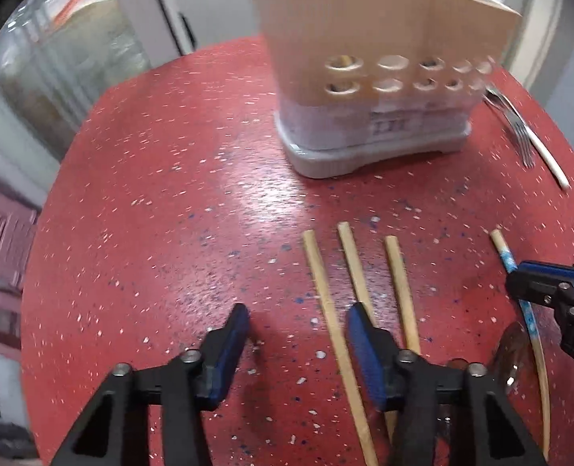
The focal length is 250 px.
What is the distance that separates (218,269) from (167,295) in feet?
0.135

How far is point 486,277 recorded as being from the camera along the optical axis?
4.85 inches

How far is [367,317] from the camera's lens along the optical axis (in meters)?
0.103

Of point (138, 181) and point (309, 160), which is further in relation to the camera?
point (138, 181)

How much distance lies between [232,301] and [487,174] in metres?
0.224

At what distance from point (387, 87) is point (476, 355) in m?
0.161

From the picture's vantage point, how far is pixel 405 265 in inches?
5.34

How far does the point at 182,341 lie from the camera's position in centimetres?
13.4

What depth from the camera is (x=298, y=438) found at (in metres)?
0.102

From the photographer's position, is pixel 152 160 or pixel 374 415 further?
pixel 152 160

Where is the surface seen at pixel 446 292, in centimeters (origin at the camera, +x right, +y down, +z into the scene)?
(9.7, 3.5, 12.5)

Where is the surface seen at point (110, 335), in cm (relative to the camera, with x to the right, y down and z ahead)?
(-13.6, 7.5, 14.0)

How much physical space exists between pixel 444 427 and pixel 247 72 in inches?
14.98

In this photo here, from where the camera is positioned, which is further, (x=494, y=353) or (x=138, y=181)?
(x=138, y=181)

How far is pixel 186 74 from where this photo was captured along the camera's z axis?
0.957ft

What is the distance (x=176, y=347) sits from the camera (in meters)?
0.132

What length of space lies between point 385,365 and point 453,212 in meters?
0.127

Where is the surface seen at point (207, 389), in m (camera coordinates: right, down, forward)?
(-0.027, 0.052, 0.068)

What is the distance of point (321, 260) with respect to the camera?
145 millimetres

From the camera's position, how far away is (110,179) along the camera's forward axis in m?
0.212

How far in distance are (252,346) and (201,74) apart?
1.111ft

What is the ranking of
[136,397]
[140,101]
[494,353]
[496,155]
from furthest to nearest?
[140,101], [496,155], [494,353], [136,397]

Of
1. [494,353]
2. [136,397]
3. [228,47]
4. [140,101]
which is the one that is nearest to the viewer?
[136,397]
